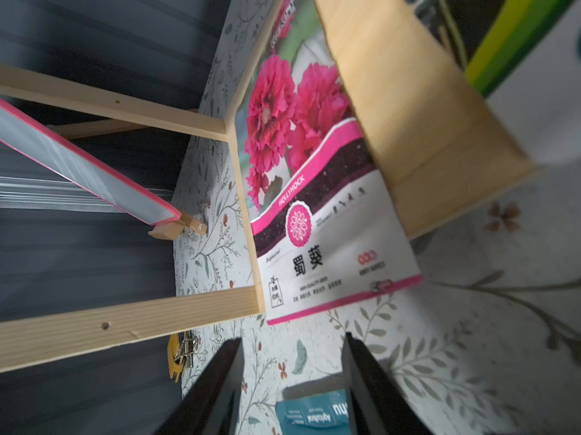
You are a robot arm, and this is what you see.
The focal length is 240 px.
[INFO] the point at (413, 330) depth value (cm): 11.1
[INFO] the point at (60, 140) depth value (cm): 23.4
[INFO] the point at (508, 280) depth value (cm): 8.4
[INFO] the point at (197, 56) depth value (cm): 41.3
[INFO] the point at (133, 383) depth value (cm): 48.6
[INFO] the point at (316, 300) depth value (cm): 12.9
